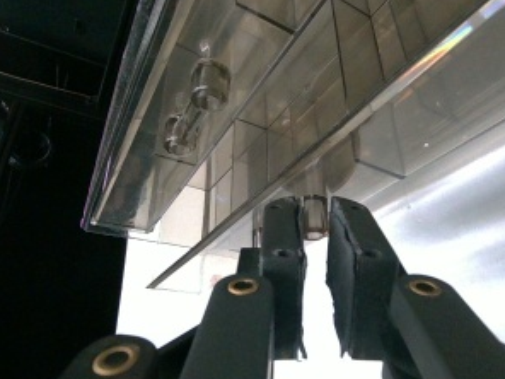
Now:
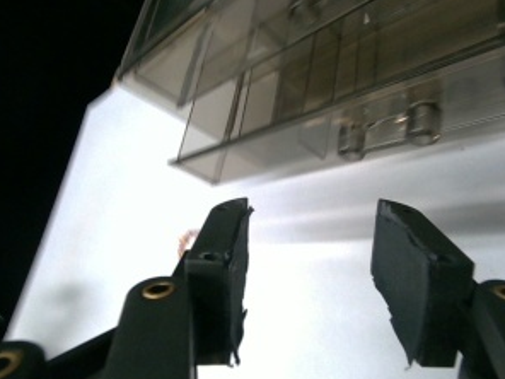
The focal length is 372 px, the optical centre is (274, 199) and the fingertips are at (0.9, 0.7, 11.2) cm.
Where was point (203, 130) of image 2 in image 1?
[182, 246]
